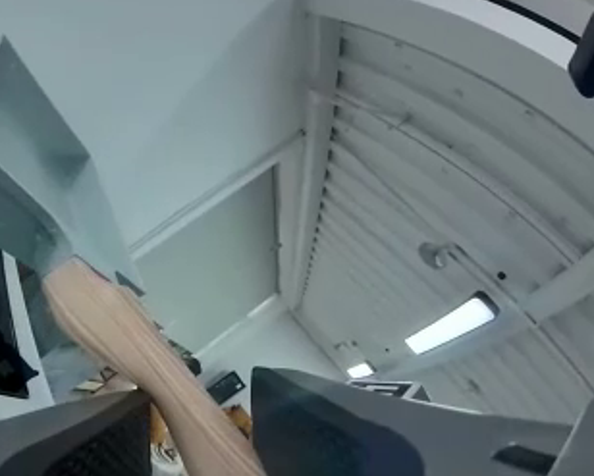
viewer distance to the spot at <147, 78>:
1.06 m
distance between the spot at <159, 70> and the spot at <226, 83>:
0.41 m
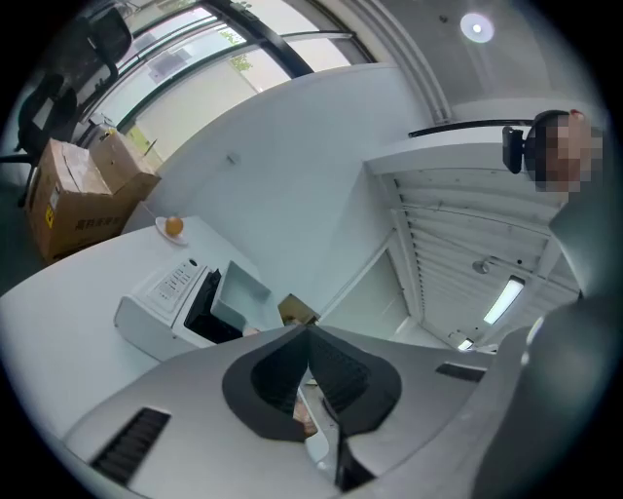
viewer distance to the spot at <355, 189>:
1.56 m
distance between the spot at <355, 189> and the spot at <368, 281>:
1.59 m
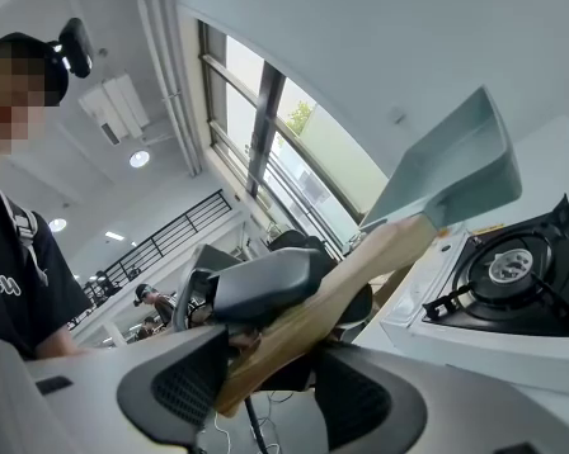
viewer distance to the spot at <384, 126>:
1.16 m
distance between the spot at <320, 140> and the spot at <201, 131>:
3.63 m
